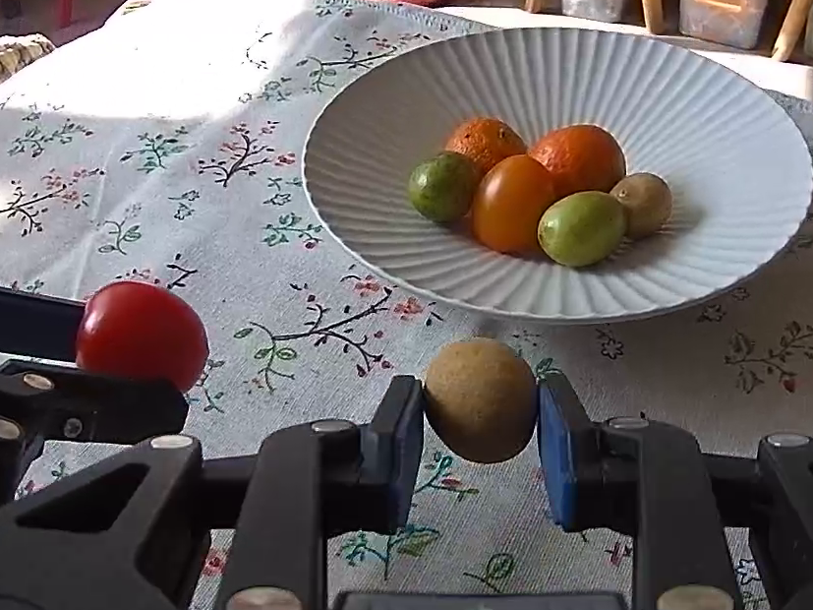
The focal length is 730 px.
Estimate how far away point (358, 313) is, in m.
0.27
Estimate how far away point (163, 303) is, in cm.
18.1
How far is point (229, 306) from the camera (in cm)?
27.6
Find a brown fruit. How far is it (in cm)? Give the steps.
Position in the image: (480, 401)
Edges: (472, 339), (490, 463)
Apparent size = sqrt((490 - 472)^2 + (463 - 339)^2) = 125 px
True size: about 2.4 cm
Depth = focal length * true size / apparent size = 730 * 2.4 / 125 = 14.0 cm
